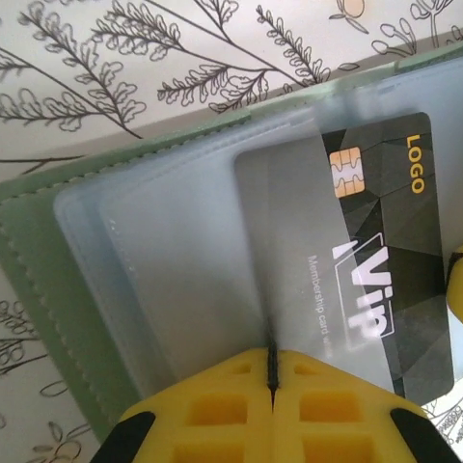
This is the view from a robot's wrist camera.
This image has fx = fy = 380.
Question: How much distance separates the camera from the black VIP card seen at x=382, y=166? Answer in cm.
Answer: 9

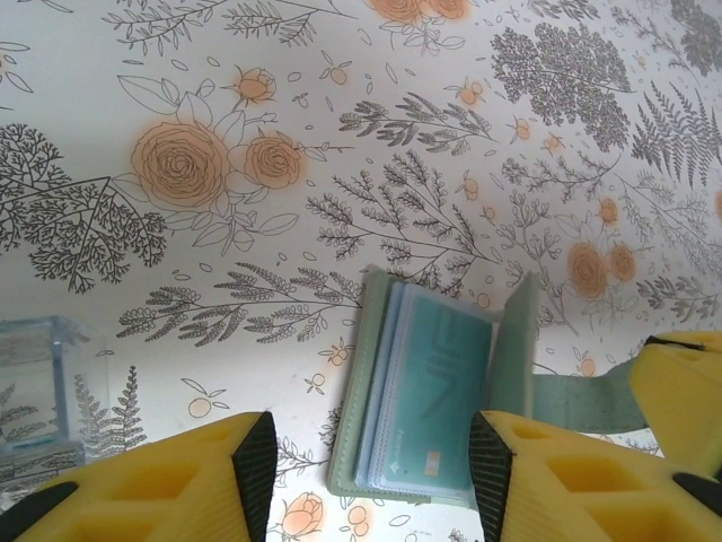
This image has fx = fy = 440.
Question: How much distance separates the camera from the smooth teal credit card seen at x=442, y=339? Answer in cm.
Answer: 22

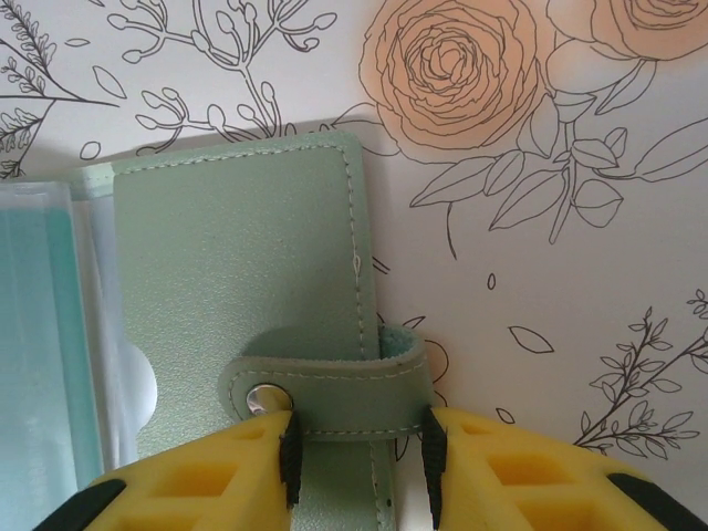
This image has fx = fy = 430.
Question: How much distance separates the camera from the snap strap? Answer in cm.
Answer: 9

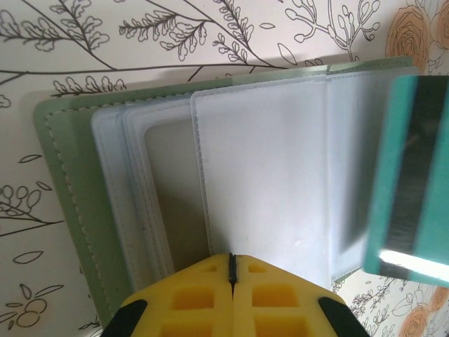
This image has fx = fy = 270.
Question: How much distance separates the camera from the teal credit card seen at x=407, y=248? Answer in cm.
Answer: 11

